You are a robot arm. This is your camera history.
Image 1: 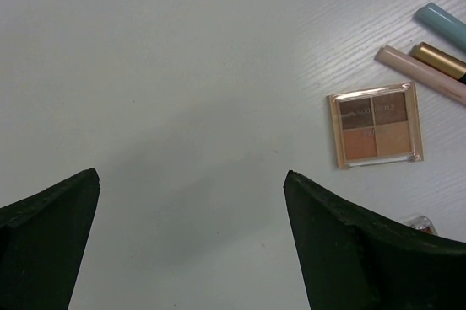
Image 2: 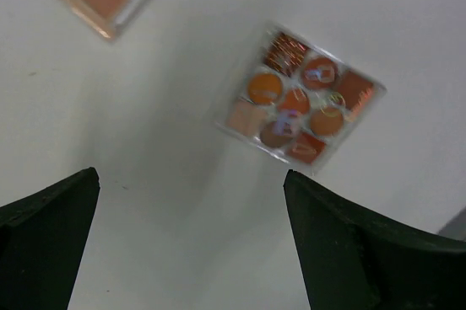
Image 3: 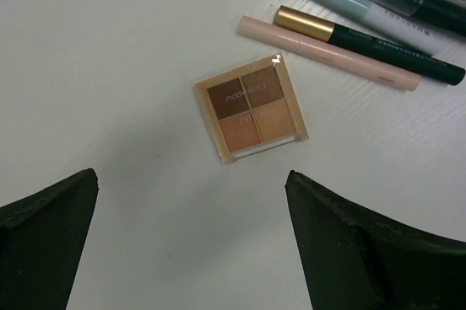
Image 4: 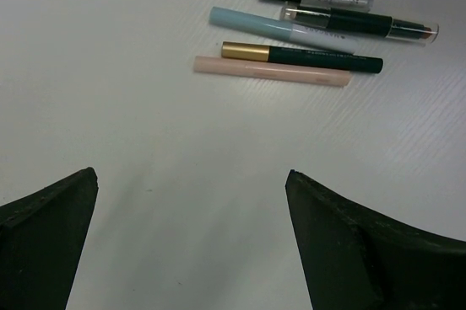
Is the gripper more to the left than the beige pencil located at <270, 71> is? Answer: Yes.
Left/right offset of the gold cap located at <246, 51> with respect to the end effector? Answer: Right: 4.2 cm.
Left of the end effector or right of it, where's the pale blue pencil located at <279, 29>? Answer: Right.
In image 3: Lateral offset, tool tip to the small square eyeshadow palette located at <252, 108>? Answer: Right: 4.3 cm.
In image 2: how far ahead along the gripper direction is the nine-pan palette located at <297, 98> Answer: 5.4 cm.
